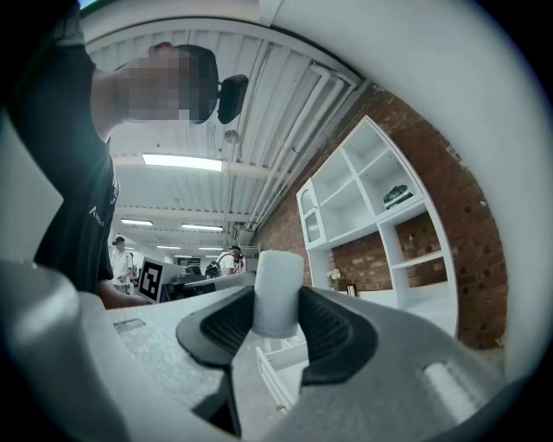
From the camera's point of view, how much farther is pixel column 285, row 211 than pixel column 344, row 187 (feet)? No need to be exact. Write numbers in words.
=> six feet
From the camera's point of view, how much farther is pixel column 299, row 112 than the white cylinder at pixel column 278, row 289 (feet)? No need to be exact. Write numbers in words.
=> five feet
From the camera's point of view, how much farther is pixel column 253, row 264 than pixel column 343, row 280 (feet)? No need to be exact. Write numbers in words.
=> seven feet
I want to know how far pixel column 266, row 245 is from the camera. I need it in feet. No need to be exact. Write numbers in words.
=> twelve feet
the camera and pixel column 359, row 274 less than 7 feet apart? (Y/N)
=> Y
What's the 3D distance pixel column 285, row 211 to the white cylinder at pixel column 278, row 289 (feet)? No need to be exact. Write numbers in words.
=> eight feet
